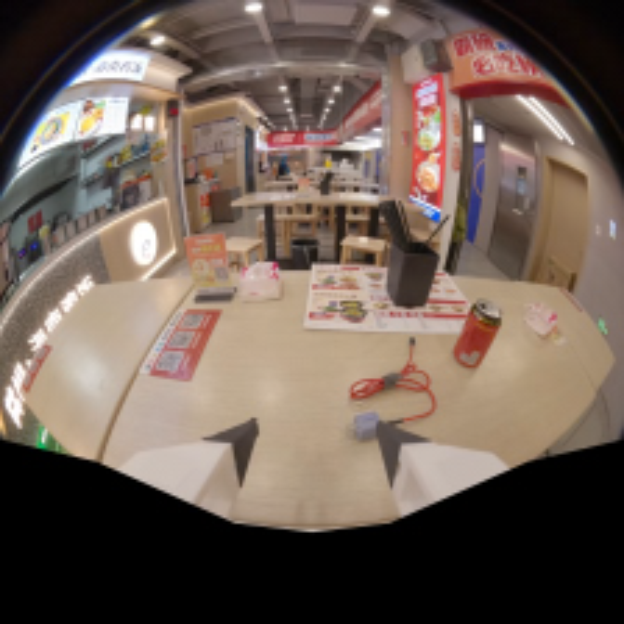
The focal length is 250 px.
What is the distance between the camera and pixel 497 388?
0.317 meters

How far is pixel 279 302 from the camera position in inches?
20.98

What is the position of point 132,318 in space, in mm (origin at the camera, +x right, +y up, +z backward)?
(-437, -13, -473)

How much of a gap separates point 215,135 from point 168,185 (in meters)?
2.586

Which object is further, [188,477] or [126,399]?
[126,399]

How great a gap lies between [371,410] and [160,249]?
2.707m

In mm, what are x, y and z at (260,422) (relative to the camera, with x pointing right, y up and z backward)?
(-69, -144, -296)

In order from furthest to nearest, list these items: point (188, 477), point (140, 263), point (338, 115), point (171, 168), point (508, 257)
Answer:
point (338, 115), point (508, 257), point (171, 168), point (140, 263), point (188, 477)

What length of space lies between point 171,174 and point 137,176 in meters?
0.429

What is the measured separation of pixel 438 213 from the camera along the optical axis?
6.119 feet

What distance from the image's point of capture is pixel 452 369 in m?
0.366

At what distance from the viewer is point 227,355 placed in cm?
39.6

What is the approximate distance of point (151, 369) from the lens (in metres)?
0.358

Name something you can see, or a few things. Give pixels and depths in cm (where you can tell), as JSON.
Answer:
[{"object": "orange sign stand", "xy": [207, 260], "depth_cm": 51.1}, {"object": "red sticker sheet", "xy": [182, 344], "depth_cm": 41.5}, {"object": "red drink can", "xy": [477, 335], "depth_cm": 32.5}, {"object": "beige table", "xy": [279, 377], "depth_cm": 36.1}, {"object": "tissue pack", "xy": [260, 282], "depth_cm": 51.9}, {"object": "red cable", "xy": [396, 385]}]

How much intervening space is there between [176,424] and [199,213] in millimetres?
4224

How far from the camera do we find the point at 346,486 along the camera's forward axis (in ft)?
0.735

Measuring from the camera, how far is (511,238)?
2.385 metres

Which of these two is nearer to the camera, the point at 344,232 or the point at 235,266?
the point at 235,266
